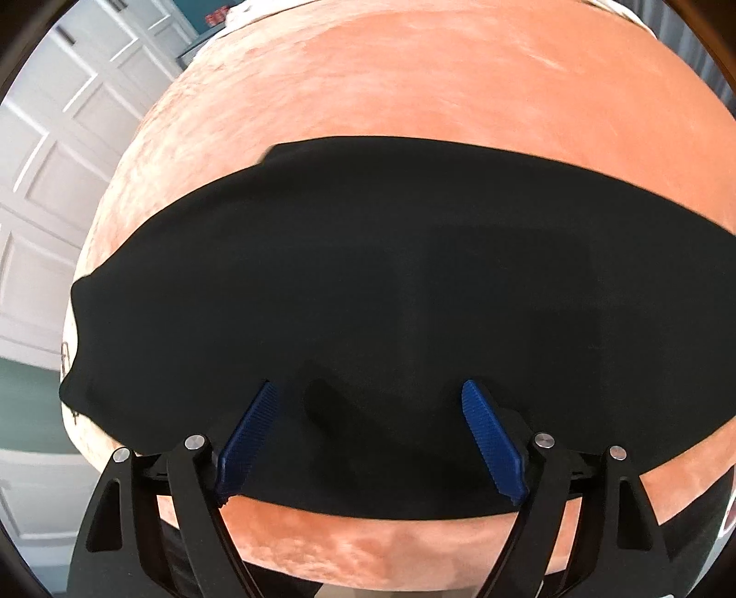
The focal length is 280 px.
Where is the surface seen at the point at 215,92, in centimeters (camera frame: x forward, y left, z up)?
(31.7, 26.1, 36.5)

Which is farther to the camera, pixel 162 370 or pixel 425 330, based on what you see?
pixel 162 370

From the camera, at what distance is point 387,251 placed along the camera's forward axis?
15.1 cm

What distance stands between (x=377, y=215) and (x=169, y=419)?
200mm

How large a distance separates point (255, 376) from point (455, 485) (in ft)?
0.404

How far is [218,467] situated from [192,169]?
32.1 centimetres

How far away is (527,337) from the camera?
126 millimetres

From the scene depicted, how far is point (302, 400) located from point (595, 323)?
165 mm

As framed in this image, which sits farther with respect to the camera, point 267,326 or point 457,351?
point 267,326

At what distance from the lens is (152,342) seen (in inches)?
6.84

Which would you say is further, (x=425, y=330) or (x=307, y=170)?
(x=307, y=170)

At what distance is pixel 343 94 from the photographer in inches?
8.80

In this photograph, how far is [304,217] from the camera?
0.548ft

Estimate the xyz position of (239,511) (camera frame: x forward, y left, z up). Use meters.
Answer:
(0.140, 0.088, -0.137)

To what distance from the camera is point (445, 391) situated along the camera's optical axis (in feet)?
0.423

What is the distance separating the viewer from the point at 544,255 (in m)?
0.133

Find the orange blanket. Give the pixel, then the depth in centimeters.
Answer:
[460,83], 19.6 centimeters

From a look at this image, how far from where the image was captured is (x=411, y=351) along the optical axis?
0.136 metres
